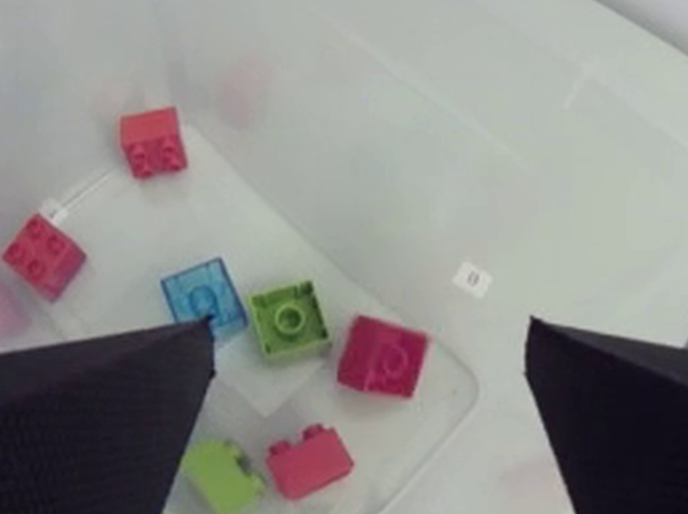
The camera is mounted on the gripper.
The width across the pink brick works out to 3.6 cm.
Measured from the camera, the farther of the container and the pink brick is the pink brick.
